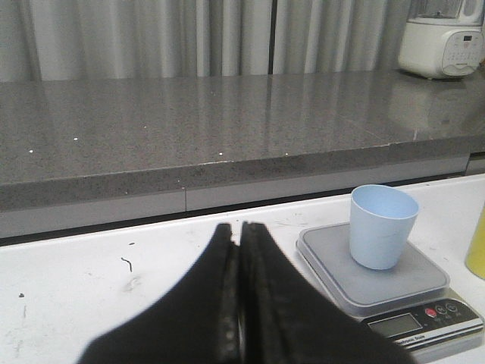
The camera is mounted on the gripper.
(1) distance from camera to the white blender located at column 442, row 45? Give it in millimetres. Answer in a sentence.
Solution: The distance between the lens and the white blender located at column 442, row 45 is 1119mm.
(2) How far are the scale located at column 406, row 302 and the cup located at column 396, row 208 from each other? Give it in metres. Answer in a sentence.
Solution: Between the scale located at column 406, row 302 and the cup located at column 396, row 208, the distance is 0.107m.
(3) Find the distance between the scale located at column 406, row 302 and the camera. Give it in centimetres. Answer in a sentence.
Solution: The scale located at column 406, row 302 is at a depth of 42.3cm.
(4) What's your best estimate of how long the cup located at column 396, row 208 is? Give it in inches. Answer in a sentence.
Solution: The true length of the cup located at column 396, row 208, not its pixel size, is 4.0in.
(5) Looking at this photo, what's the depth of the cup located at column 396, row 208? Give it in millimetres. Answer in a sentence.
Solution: The range from the camera to the cup located at column 396, row 208 is 456mm.
